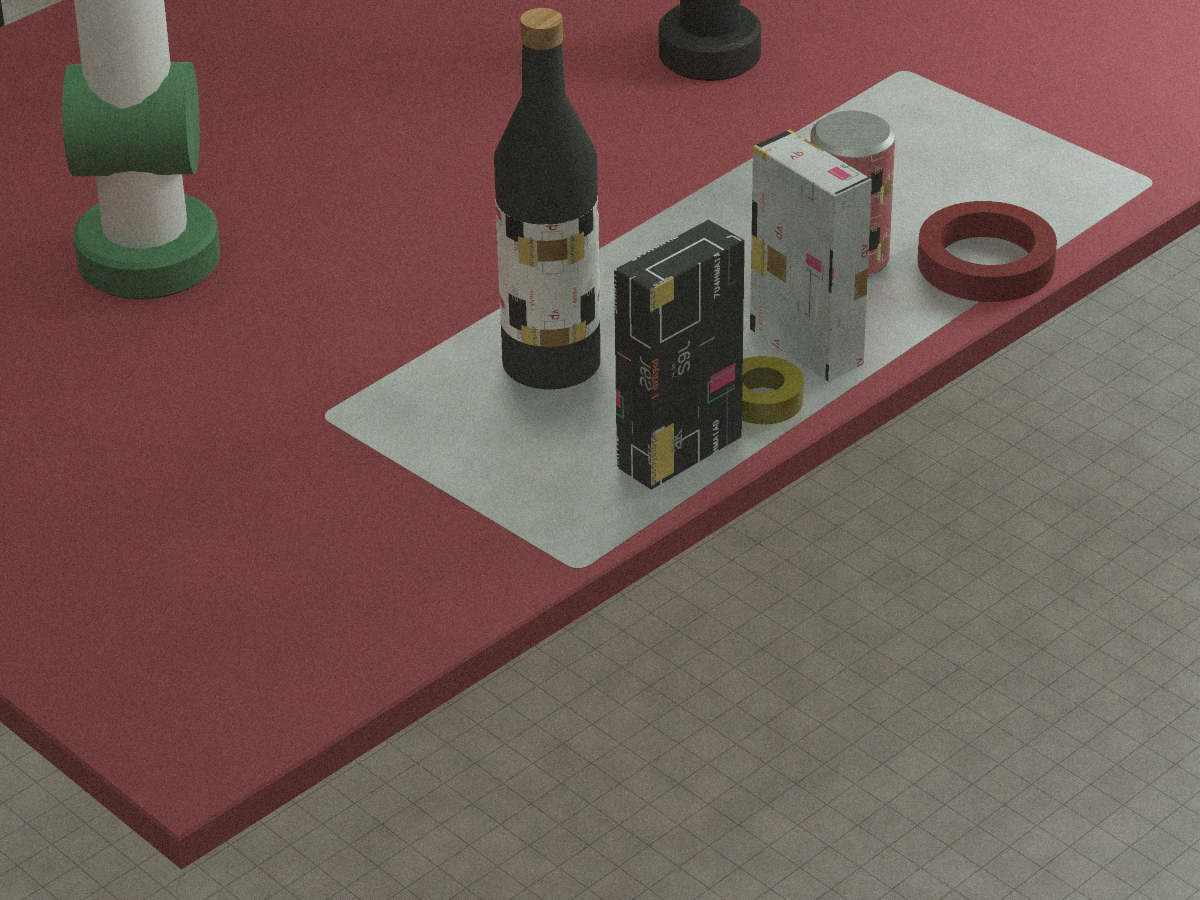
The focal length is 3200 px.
Say the depth of the bottle at (547, 223).
Answer: Approximately 2.34 meters.
camera to the spot at pixel (527, 172) distance pls
Answer: I'd estimate 2.32 meters.
Pick the nearer of the spot at pixel (1122, 591) and the box at (679, 353).
Answer: The box at (679, 353) is closer to the camera.
Along the viewing direction, how far away is the spot at pixel (264, 511)?
Answer: Roughly 2.32 meters.
the spot at pixel (530, 722) further than 1 meter from cam
Answer: yes
Who is nearer to the camera, the spot at pixel (833, 206) or the spot at pixel (701, 11)?
Answer: Closer: the spot at pixel (833, 206)
Quick one: depth of the spot at pixel (195, 252)?
Answer: I'd say 2.54 meters.
